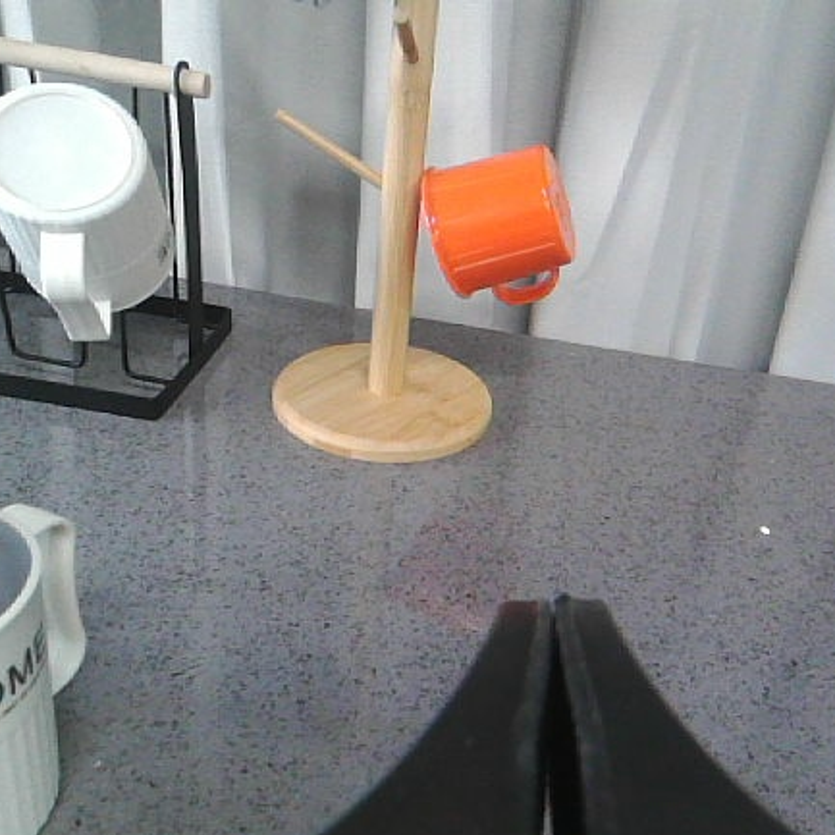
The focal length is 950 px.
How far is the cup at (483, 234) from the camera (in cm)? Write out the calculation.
True span ≈ 7.6 cm
Endpoints: (433, 245), (569, 216)
Span in the image = √((569 − 433)² + (245 − 216)²) = 139 px
Depth = focal length × true span / span in the image = 950 × 7.6 / 139 = 51.9 cm
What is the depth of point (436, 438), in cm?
55.3
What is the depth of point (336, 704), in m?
0.385
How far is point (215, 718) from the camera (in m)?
0.370
